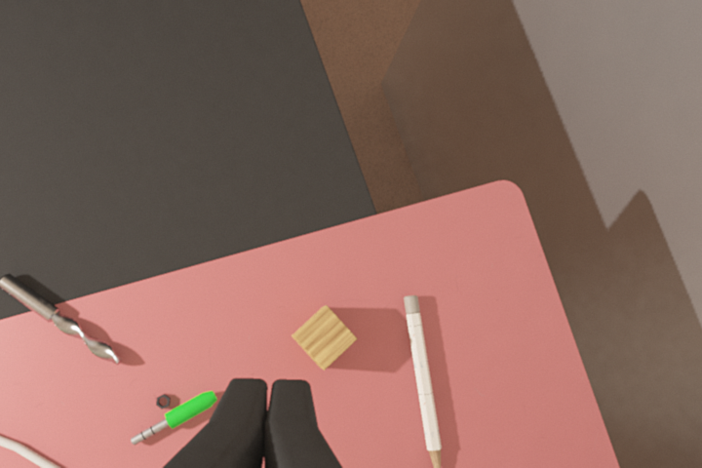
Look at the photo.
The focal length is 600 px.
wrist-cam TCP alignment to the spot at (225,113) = 64 millimetres left, then 70 millimetres up
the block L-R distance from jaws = 17 millimetres right
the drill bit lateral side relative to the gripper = left
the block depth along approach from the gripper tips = 275 millimetres
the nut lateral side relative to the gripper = left
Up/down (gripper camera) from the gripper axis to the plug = down
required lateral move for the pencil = right
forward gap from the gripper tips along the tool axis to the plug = 264 millimetres
